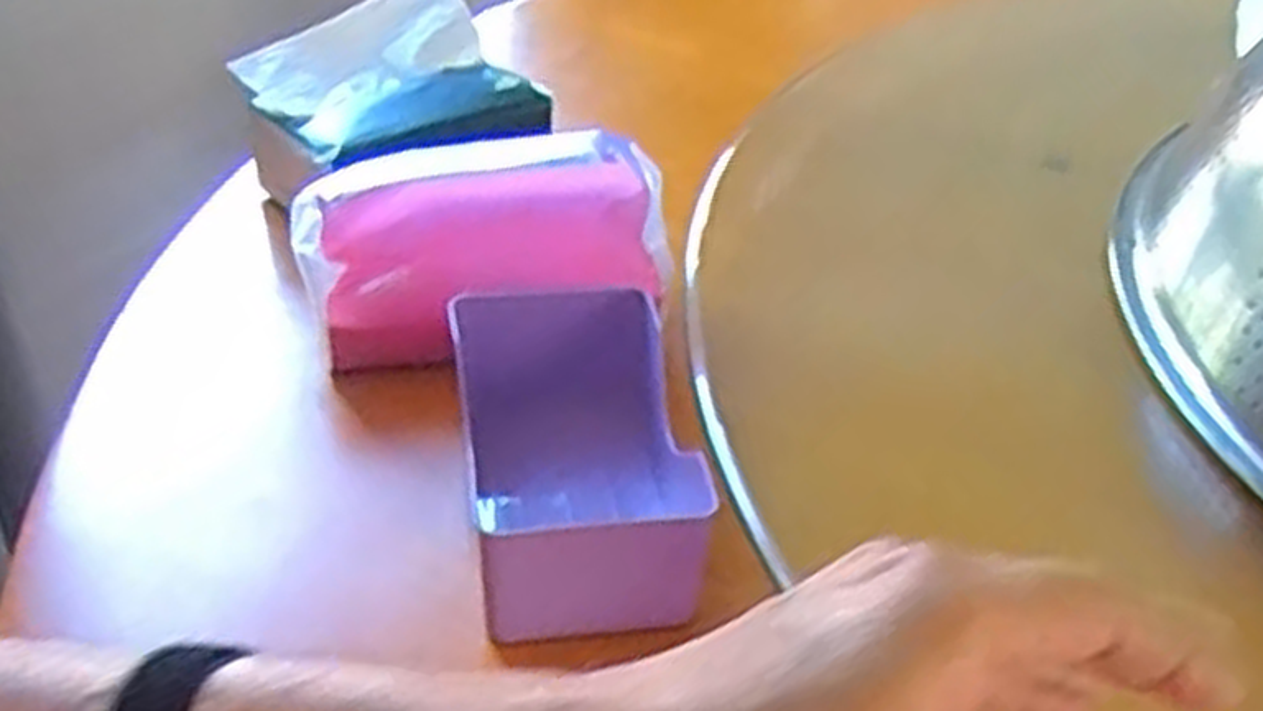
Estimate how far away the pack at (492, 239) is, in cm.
62.0
